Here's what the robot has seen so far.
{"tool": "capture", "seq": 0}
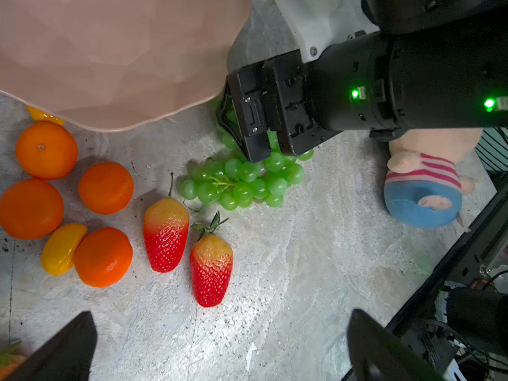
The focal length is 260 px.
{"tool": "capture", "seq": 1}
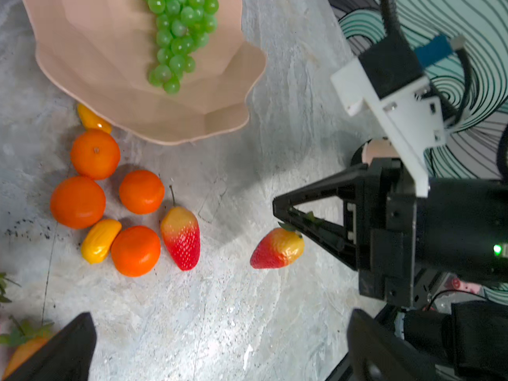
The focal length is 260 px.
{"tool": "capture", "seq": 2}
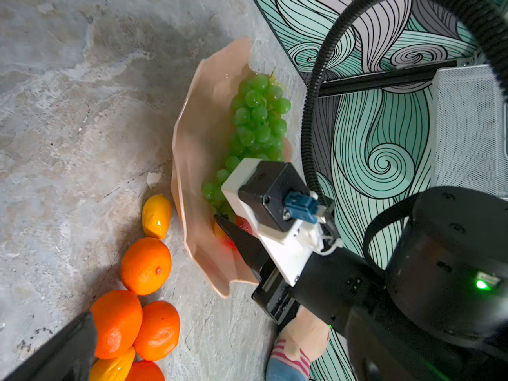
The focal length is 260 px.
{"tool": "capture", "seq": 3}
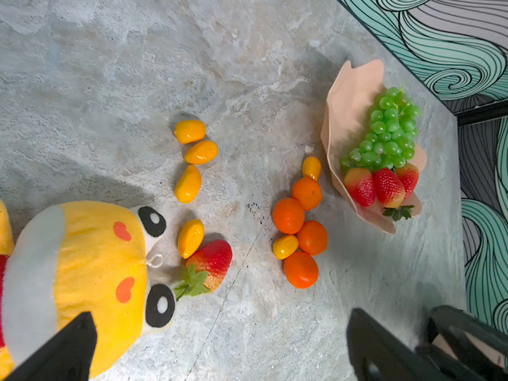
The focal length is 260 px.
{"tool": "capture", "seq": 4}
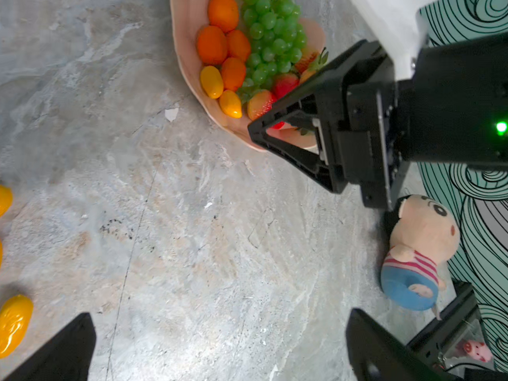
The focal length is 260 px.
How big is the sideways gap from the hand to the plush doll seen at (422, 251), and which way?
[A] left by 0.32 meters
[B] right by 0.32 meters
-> [B]
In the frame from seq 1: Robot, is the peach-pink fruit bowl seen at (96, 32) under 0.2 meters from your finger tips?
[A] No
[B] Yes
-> [A]
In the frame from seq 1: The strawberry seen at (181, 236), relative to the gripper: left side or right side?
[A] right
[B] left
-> [B]
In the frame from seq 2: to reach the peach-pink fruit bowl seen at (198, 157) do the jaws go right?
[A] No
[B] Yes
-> [A]
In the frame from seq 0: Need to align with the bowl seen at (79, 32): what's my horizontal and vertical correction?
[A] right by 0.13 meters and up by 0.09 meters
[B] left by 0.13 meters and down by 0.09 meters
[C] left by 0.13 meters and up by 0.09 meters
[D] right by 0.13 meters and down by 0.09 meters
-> [C]
